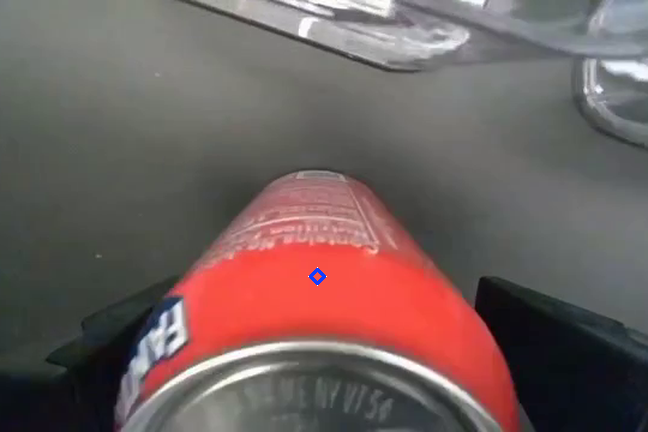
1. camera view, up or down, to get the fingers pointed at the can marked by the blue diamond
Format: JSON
{"value": "up"}
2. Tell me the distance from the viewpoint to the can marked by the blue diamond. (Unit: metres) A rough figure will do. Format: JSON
{"value_m": 0.06}
